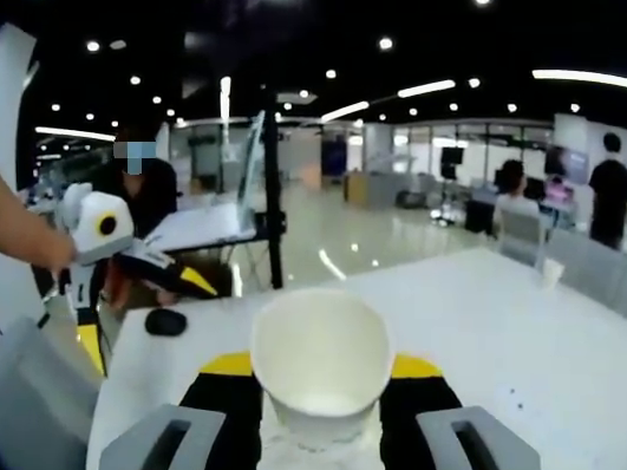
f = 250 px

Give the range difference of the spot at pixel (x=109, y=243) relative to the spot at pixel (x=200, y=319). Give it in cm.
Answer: I'd say -21.2 cm.
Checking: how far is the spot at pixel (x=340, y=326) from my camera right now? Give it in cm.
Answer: It's about 10.7 cm away.
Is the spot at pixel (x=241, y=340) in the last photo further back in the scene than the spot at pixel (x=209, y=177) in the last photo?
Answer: no
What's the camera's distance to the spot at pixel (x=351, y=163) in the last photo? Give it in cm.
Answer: 598.6 cm from the camera.
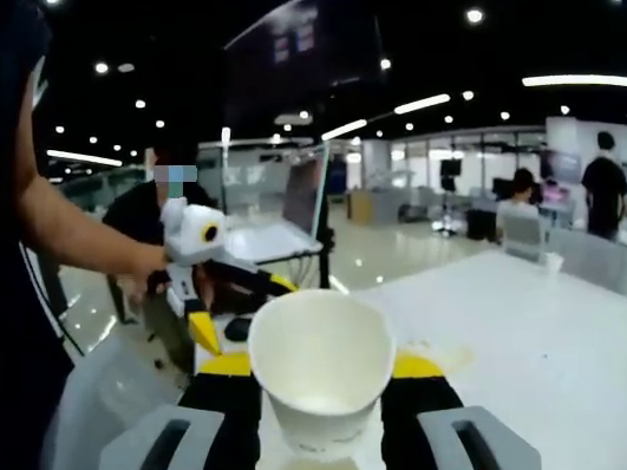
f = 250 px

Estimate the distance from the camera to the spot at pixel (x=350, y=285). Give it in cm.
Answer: Its depth is about 280.5 cm.
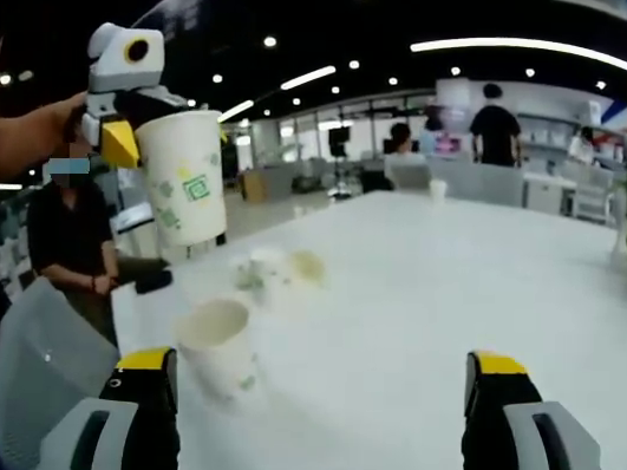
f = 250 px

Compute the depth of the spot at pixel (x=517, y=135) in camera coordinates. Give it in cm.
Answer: Its depth is about 156.5 cm.
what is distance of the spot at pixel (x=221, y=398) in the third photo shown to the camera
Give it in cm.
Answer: It's roughly 20.0 cm from the lens.
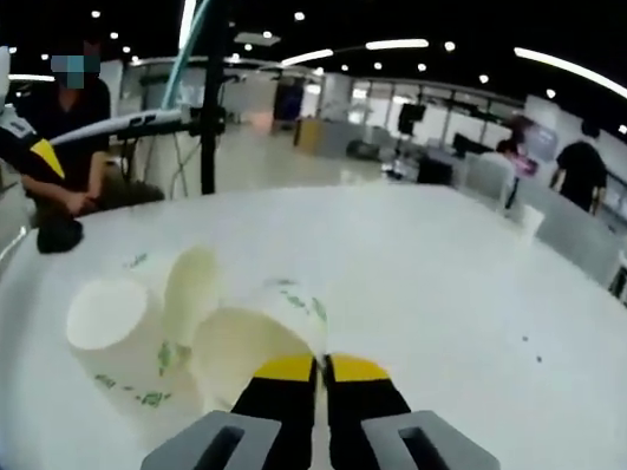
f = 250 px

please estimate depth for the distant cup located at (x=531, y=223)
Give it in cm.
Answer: 49.5 cm from the camera.
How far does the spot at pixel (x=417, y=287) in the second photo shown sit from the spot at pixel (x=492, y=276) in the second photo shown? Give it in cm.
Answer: It's about 30.9 cm.
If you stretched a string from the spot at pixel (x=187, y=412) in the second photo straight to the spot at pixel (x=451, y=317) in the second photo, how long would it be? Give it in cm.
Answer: Around 59.1 cm.
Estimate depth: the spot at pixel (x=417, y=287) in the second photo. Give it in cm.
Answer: Maybe 67.6 cm.
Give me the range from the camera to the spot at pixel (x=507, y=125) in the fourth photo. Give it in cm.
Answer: About 380.2 cm.
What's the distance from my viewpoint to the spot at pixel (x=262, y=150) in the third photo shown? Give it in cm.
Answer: 620.4 cm.
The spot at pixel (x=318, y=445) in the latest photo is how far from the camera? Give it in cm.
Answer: Roughly 11.3 cm.
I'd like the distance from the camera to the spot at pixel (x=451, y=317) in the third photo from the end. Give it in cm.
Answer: The depth is 50.2 cm.
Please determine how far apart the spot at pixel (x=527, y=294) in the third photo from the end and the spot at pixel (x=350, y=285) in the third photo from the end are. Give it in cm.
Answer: My estimate is 231.8 cm.
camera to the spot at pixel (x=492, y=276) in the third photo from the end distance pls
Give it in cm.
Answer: That's 68.7 cm.
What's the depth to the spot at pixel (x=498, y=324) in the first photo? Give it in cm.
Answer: That's 40.2 cm.
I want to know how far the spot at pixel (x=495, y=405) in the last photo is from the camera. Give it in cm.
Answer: It's 13.3 cm away.
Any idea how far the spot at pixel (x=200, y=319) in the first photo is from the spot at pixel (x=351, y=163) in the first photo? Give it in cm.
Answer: Somewhere around 598.3 cm.
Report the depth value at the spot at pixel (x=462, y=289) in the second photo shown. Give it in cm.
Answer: 62.7 cm, roughly.
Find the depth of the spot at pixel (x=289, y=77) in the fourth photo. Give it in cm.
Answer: Around 530.2 cm.
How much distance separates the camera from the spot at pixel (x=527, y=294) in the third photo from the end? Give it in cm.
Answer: Estimated at 53.3 cm.
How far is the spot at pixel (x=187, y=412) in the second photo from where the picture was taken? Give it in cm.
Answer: 5.7 cm.
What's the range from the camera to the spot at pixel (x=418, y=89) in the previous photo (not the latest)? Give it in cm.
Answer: Roughly 448.2 cm from the viewpoint.
